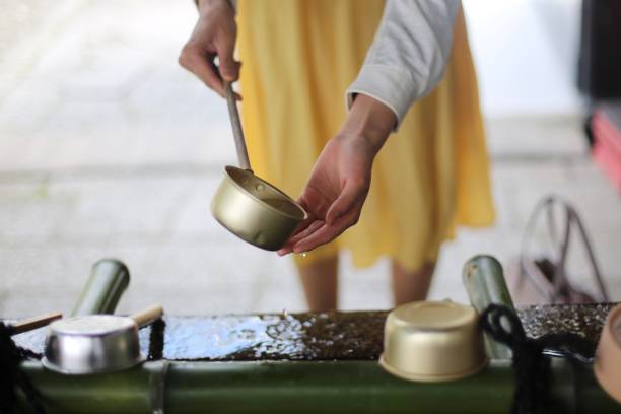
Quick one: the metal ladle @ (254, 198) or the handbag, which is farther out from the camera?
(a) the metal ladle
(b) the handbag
(b) the handbag
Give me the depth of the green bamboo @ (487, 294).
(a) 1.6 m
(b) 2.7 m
(a) 1.6 m
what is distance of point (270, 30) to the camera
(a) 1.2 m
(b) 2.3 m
(b) 2.3 m
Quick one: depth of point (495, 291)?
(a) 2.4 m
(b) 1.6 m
(b) 1.6 m
